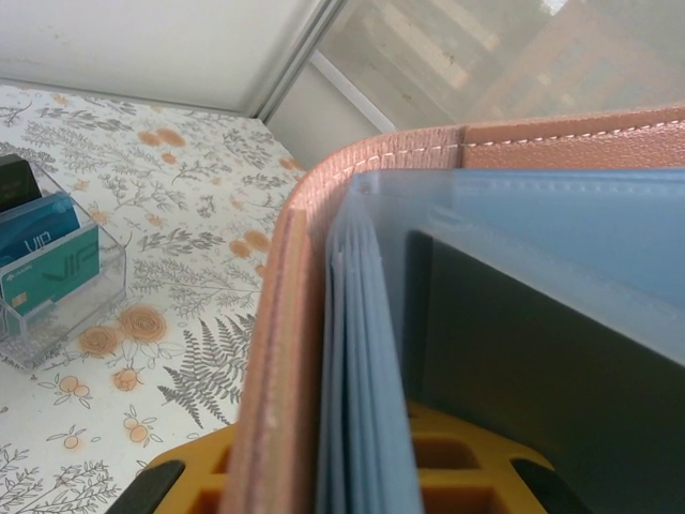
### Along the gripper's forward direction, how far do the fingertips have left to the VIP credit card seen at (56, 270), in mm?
205 millimeters

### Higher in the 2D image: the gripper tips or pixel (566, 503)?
the gripper tips

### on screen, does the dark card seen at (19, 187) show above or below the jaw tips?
above

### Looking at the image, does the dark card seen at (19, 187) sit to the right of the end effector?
no

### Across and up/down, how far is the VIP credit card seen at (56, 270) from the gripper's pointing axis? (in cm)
left 21.4 centimeters, then down 7.1 centimeters

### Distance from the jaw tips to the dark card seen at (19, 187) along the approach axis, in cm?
23.4 centimeters

